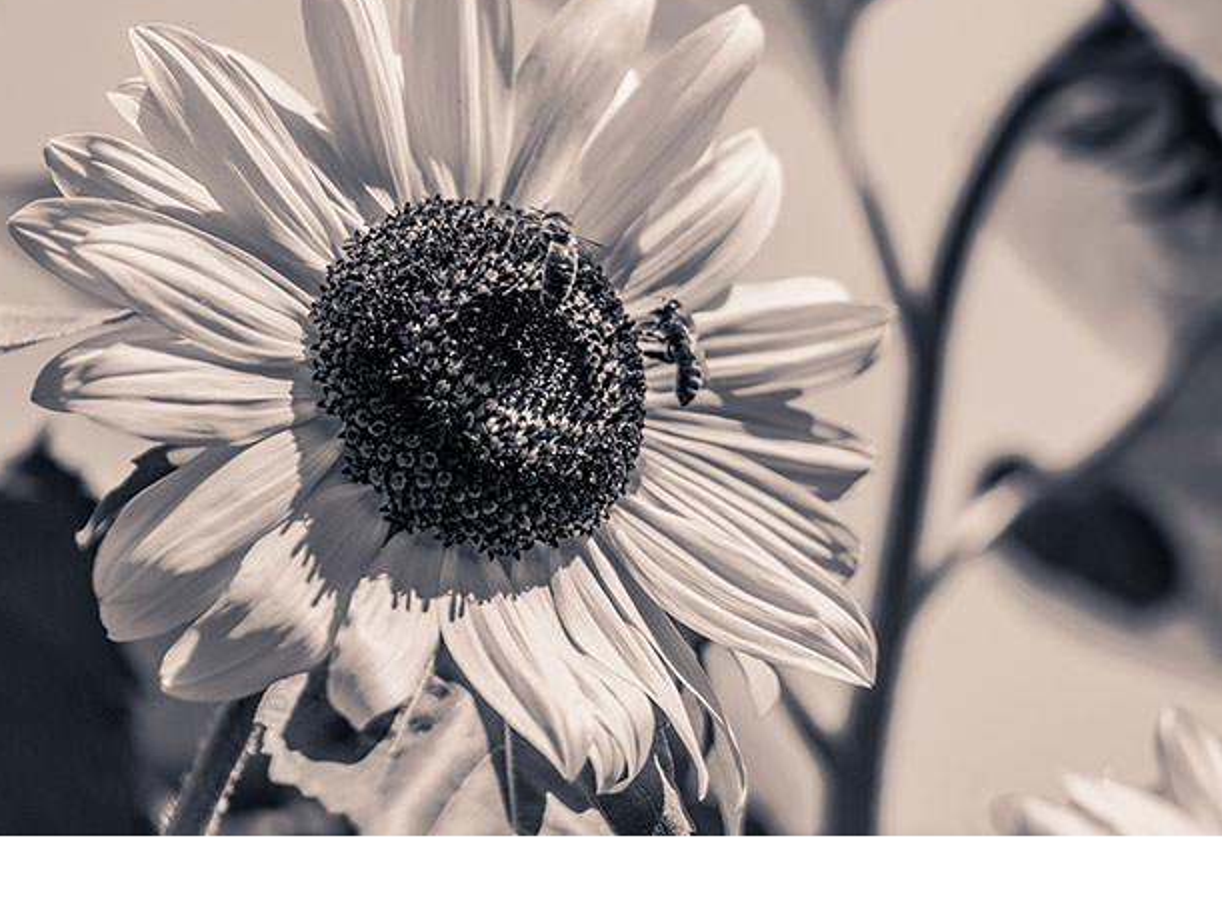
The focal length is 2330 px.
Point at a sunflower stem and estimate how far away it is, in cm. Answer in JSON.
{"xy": [927, 421], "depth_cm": 37.7}
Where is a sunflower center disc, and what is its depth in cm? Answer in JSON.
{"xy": [479, 375], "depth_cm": 31.3}
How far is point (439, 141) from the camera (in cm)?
31.9
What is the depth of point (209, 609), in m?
0.302
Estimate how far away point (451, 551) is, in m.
0.315
